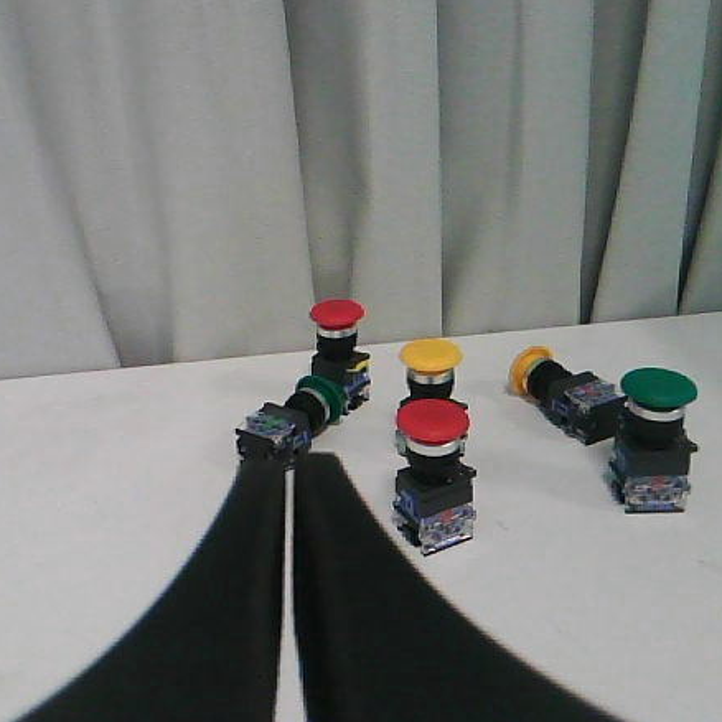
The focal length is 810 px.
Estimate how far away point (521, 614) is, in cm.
38.9
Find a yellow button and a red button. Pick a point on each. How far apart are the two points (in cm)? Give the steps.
Yellow button: at (434, 355), depth ≈ 48.5 cm
Red button: at (434, 421), depth ≈ 41.8 cm
Difference in the image plane ≈ 3.2 cm
Depth difference = 48.5 - 41.8 = 6.7 cm
Distance = √(difference in the image plane² + depth difference²) = √(3.2² + 6.7²) = 7.4 cm
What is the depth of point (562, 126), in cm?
60.8
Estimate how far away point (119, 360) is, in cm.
69.0
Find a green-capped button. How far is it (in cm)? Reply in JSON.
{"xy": [655, 388], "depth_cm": 43.1}
